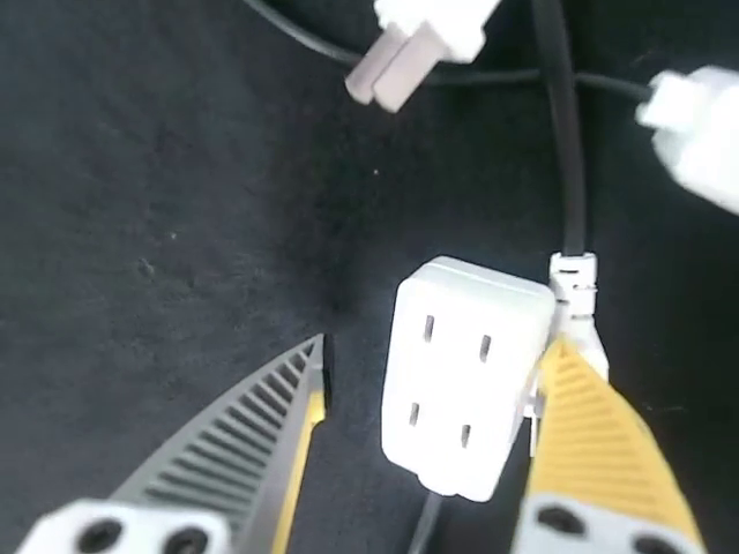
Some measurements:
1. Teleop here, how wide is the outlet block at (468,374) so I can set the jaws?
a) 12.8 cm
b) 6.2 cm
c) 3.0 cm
c)
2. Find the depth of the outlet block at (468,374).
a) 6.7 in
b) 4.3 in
b)
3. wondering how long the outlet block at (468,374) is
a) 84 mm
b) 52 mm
b)
